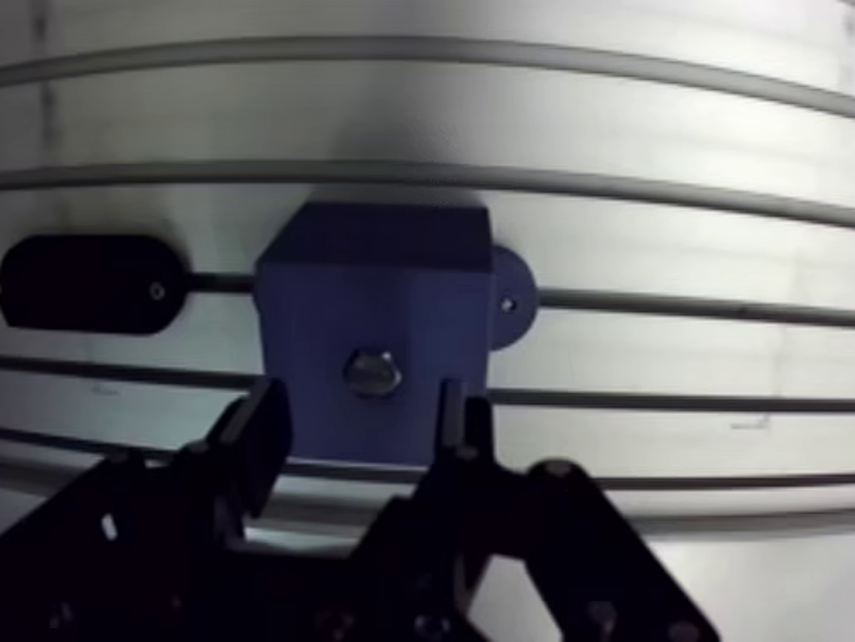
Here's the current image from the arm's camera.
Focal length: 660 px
For my lab report, what is the width of the small grey bolt at (372, 374)? Answer in a sentence.
The real-world width of the small grey bolt at (372, 374) is close to 1.8 cm.
